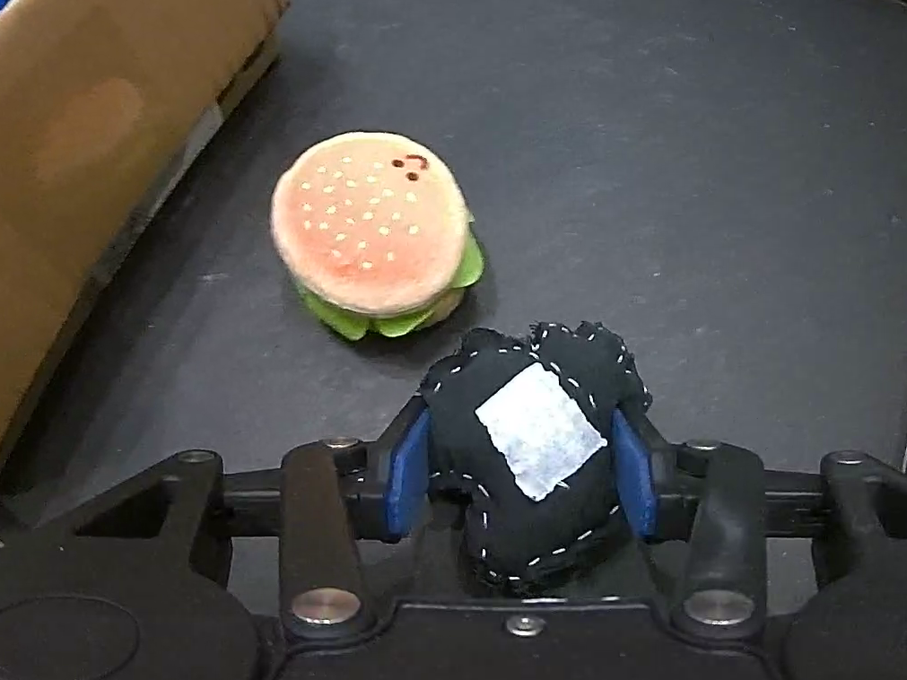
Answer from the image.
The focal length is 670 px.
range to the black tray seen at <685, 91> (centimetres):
22.7
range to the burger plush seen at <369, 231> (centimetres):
16.3
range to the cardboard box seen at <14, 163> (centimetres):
12.6
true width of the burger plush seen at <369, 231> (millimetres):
49
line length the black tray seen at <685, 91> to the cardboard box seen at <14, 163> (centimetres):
21.0
